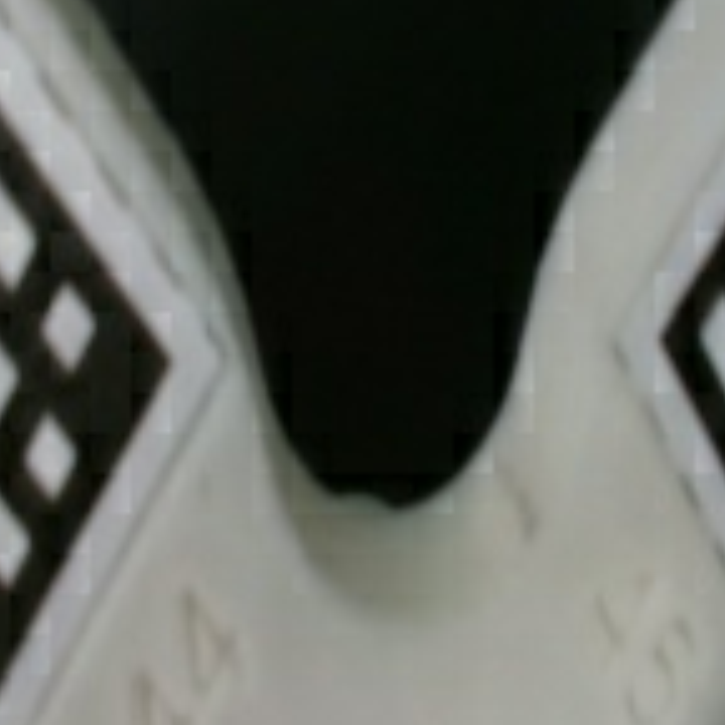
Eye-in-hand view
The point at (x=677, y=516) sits 2.6 in from the camera.
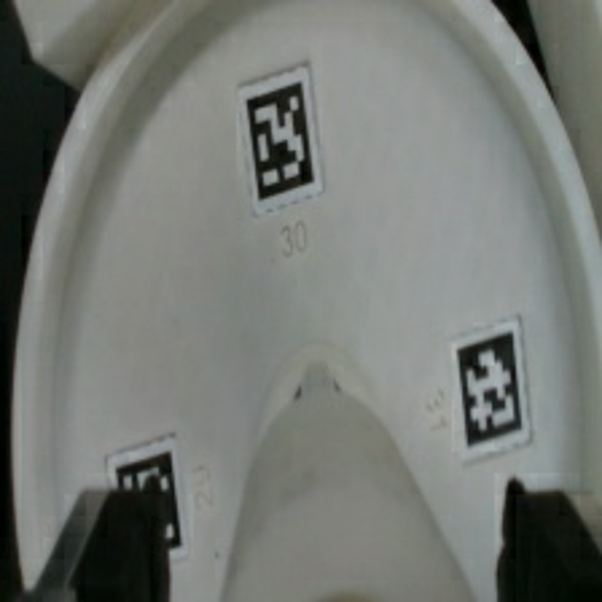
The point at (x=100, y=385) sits 6.1 in from the camera.
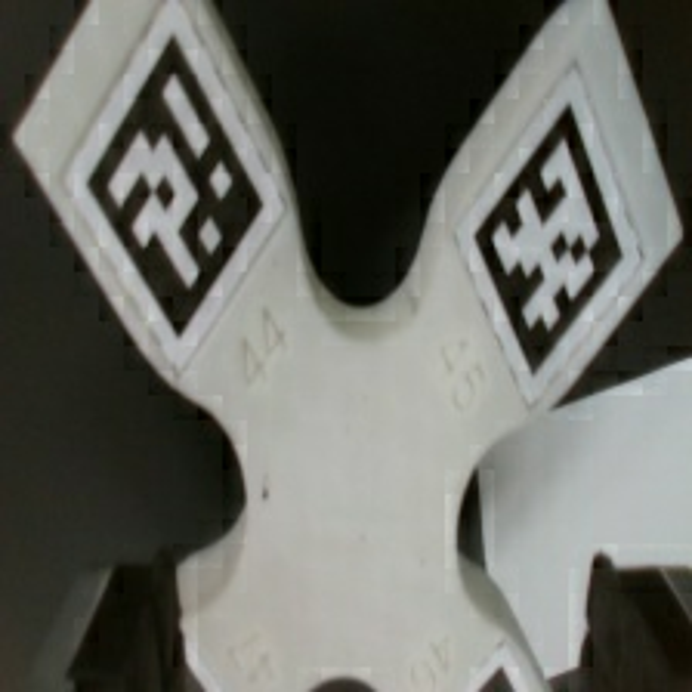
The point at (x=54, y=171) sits 3.0 in from the camera.
